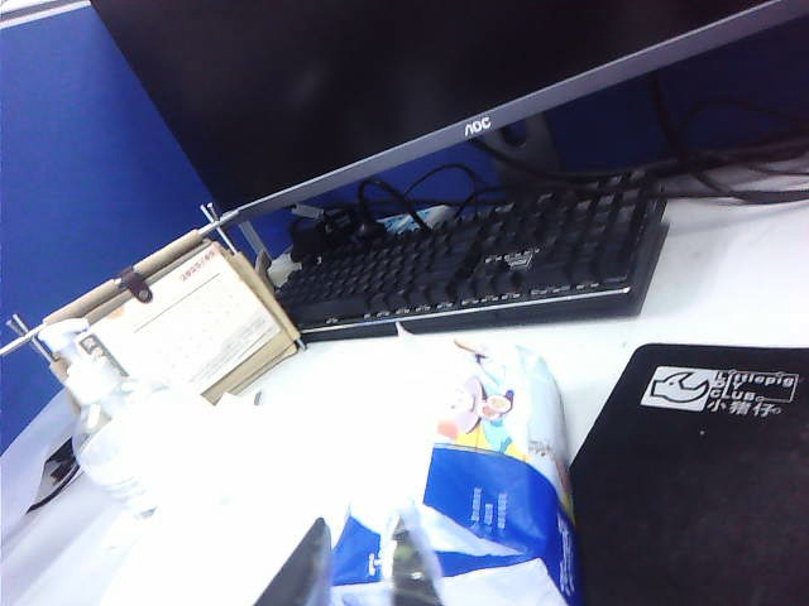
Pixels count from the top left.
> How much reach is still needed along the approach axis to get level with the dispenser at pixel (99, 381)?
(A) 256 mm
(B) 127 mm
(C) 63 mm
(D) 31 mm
(A) 256 mm
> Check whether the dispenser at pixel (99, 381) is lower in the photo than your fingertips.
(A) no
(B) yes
(A) no
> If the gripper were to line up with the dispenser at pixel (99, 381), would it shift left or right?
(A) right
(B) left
(B) left
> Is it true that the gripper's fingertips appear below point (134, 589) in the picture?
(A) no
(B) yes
(A) no
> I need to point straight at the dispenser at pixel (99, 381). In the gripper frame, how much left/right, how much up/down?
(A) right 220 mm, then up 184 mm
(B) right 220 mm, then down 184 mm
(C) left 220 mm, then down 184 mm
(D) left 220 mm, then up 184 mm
(C) left 220 mm, then down 184 mm
